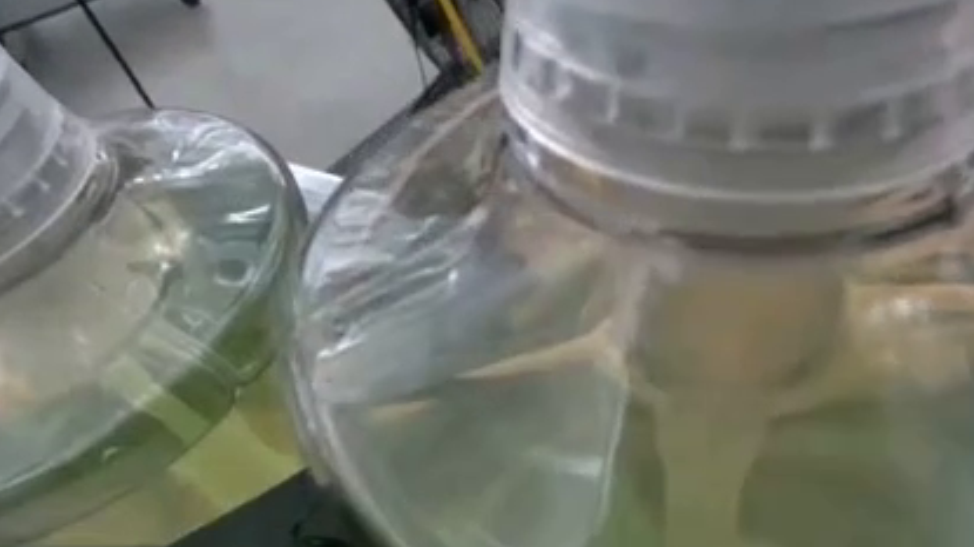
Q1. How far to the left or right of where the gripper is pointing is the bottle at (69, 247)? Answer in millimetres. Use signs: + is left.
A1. +66

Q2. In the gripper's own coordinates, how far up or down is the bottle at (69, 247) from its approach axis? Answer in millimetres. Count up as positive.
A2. +28

